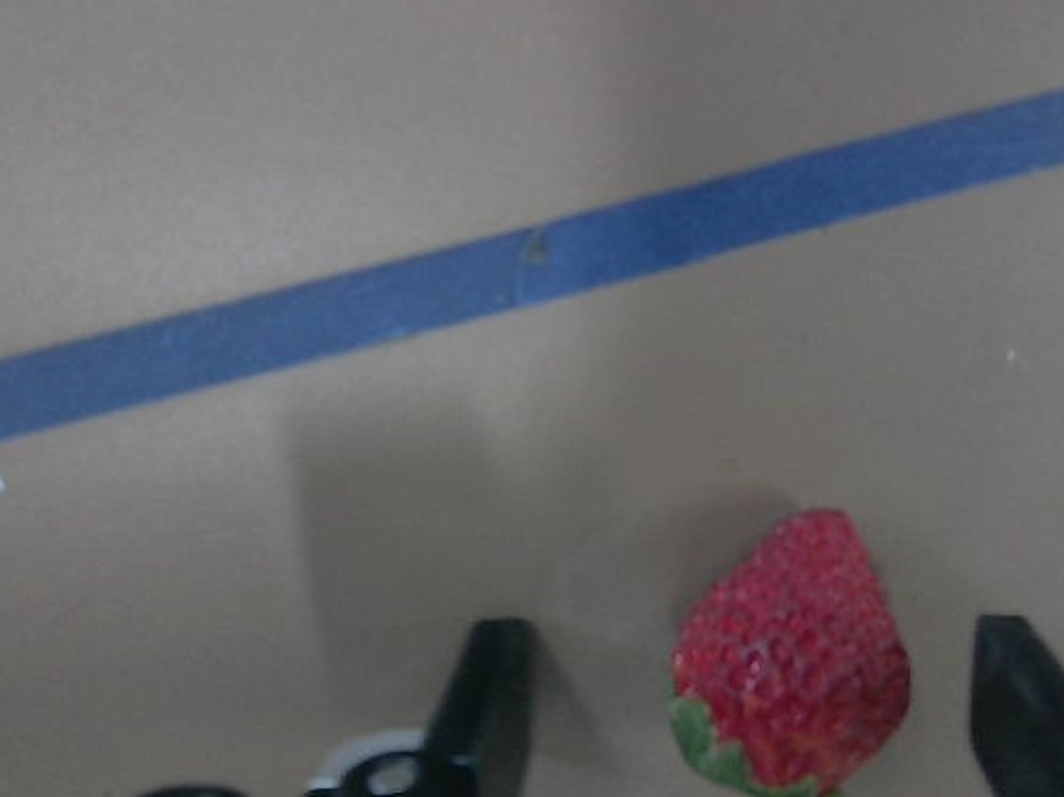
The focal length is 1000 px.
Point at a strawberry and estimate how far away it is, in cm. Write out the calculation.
Pixel: (788, 660)
Opposite edges: (702, 771), (876, 577)
Size in pixels = √((876 - 702)² + (771 - 577)²) = 261 px
True size ≈ 3.5 cm
Distance = focal length × true size / size in pixels = 1000 × 3.5 / 261 = 13.4 cm
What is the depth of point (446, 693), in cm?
12.3
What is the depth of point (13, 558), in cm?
13.0
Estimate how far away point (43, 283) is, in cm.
11.9
